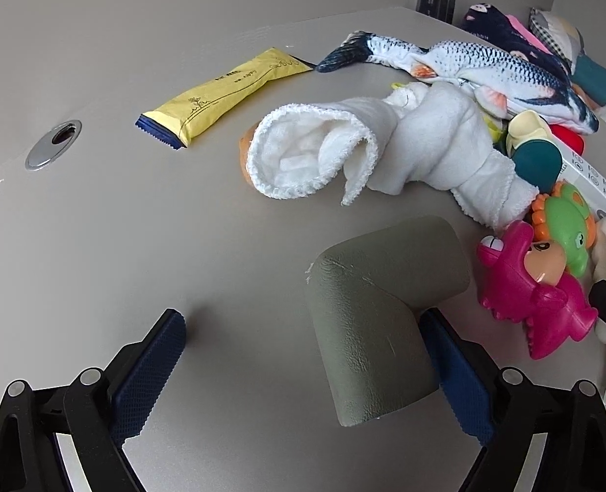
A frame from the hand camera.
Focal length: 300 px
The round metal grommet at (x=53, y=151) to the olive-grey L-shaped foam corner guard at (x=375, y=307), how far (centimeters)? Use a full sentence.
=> Measured point to point, the round metal grommet at (x=53, y=151) and the olive-grey L-shaped foam corner guard at (x=375, y=307) are 26.5cm apart.
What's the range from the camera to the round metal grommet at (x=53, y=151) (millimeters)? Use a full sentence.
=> In this image, the depth of the round metal grommet at (x=53, y=151) is roughly 179mm.
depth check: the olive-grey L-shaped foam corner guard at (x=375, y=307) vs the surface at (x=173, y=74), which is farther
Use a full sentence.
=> Of the olive-grey L-shaped foam corner guard at (x=375, y=307) and the surface at (x=173, y=74), the camera is farther from the surface at (x=173, y=74).
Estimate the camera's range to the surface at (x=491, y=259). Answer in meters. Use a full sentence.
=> From the lens, the surface at (x=491, y=259) is about 0.105m away.
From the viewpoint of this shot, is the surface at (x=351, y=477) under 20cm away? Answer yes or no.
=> yes
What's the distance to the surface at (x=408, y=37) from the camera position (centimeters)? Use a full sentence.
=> The distance from the camera to the surface at (x=408, y=37) is 29.9cm.
